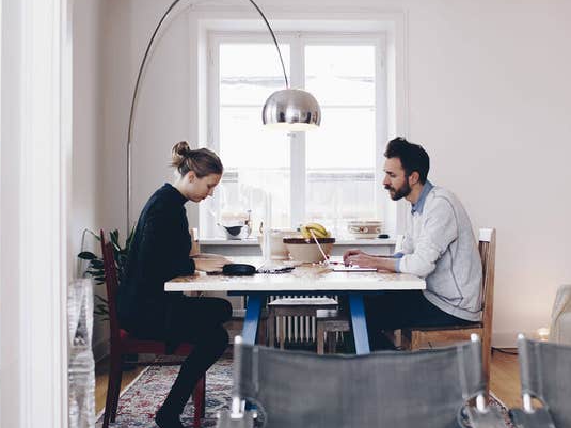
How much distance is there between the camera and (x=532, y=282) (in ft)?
16.1

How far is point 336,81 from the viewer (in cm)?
514

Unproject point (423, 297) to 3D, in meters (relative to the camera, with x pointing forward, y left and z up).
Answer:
(2.97, -0.62, -0.38)

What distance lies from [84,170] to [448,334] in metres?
2.56

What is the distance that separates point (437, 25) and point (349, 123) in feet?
3.20

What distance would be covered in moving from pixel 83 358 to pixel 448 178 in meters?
3.45

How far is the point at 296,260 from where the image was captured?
3136mm

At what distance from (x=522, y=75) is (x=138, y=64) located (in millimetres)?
2849

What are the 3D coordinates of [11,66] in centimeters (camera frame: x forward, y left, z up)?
(177, 75, 40)

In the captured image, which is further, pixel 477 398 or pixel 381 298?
pixel 381 298

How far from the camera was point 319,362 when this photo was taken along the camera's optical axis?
1.16m

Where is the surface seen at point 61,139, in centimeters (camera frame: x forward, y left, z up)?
(185, 63, 21)

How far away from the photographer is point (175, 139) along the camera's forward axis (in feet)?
15.8

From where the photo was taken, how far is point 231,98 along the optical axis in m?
5.07

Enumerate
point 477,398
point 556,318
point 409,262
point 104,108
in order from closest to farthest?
1. point 477,398
2. point 409,262
3. point 556,318
4. point 104,108

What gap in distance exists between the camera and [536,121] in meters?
4.90

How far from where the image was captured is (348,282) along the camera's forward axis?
2.38 m

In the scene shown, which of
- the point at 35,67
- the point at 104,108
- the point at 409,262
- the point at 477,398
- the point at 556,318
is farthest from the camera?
the point at 104,108

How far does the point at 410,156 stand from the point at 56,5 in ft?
5.93

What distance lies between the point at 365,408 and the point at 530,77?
4.31 metres

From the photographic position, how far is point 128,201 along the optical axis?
4.69 meters

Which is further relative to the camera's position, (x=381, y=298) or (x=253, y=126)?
(x=253, y=126)

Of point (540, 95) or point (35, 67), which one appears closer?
point (35, 67)
